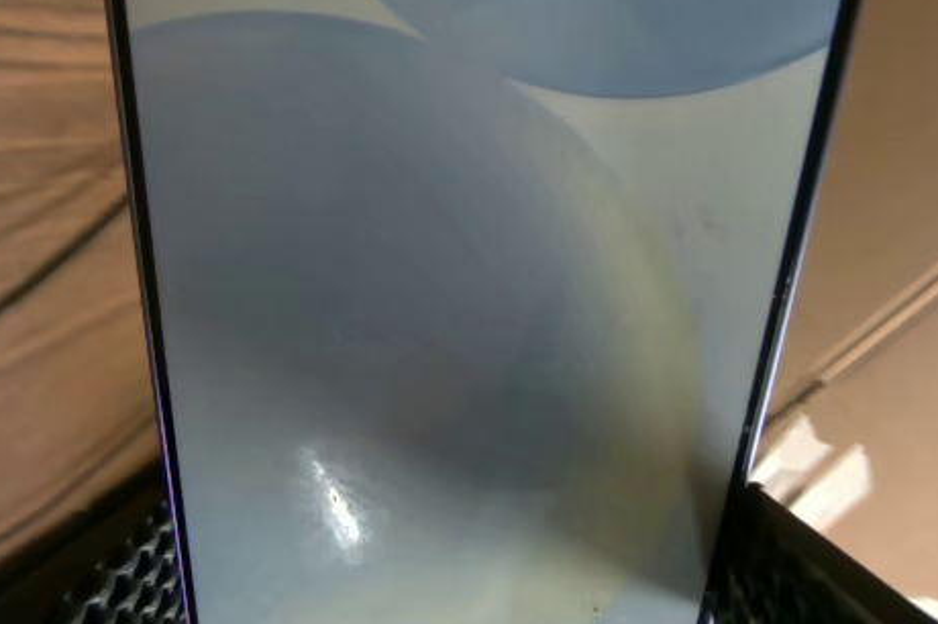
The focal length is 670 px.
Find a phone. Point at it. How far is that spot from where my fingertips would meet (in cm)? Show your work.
Where the fingertips would meet: at (425, 525), depth: about 9.5 cm
Phone: at (478, 119), depth: about 7.0 cm
Ahead = object depth - fingertip depth = 7.0 - 9.5 = -2.5 cm
Right of the fingertips: about 0.6 cm
Down from the fingertips: about -5.2 cm
Distance = sqrt(ahead^2 + right^2 + down^2) = sqrt((-2.5)^2 + 0.6^2 + (-5.2)^2) = 5.8 cm
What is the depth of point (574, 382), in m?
0.08
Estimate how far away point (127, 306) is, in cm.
30.3
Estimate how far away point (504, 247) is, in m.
0.07
